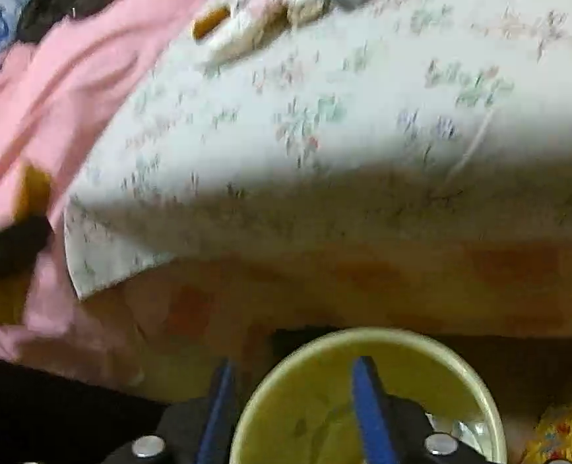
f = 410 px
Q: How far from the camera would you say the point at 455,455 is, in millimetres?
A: roughly 68 mm
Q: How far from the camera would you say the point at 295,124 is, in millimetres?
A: roughly 206 mm
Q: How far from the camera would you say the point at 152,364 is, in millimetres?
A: roughly 389 mm
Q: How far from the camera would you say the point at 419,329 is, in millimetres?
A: roughly 377 mm
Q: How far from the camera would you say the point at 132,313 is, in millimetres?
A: roughly 380 mm
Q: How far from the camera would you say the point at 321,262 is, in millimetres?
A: roughly 323 mm
